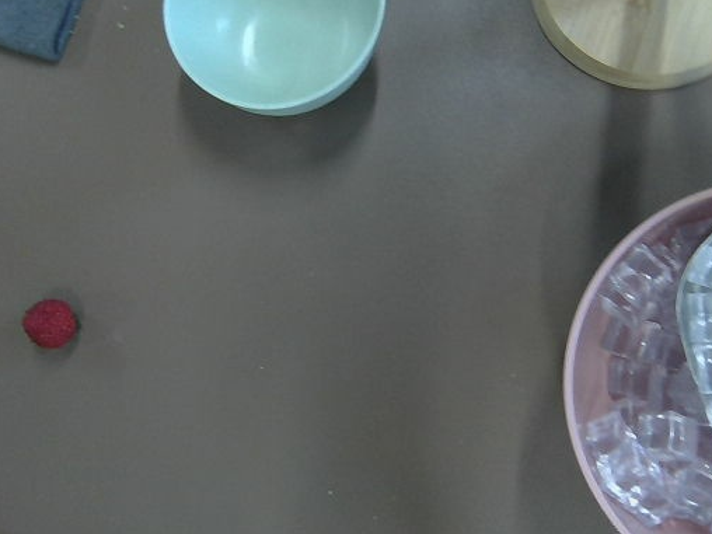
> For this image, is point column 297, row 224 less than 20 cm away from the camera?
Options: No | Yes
No
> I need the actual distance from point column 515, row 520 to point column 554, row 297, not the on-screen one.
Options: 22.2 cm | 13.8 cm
13.8 cm
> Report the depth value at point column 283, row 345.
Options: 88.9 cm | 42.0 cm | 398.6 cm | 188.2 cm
42.0 cm
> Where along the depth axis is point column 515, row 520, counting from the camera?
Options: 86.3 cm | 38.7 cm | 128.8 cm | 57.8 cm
38.7 cm
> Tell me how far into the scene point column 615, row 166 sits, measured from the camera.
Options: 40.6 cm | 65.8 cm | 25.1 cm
40.6 cm
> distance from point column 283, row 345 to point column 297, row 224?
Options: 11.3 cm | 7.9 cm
7.9 cm
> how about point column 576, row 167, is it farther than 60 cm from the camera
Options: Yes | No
No
